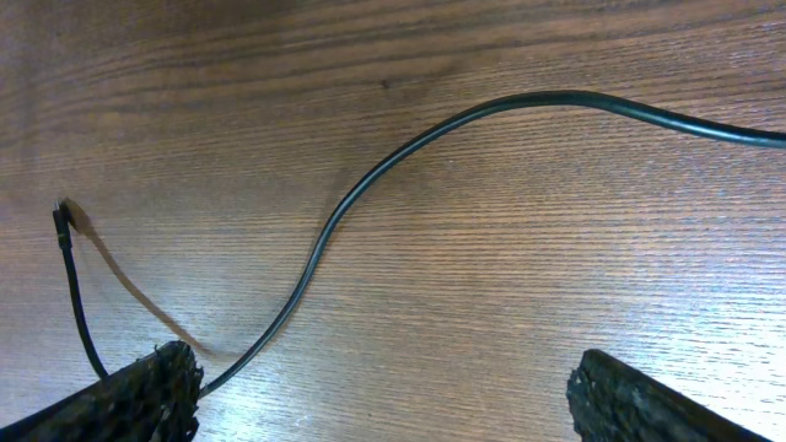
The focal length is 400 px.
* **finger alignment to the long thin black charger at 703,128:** Right 11.6 cm, up 4.1 cm
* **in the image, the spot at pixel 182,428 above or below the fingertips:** Below
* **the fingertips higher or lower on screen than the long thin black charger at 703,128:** Lower
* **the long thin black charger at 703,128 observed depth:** 14.6 cm
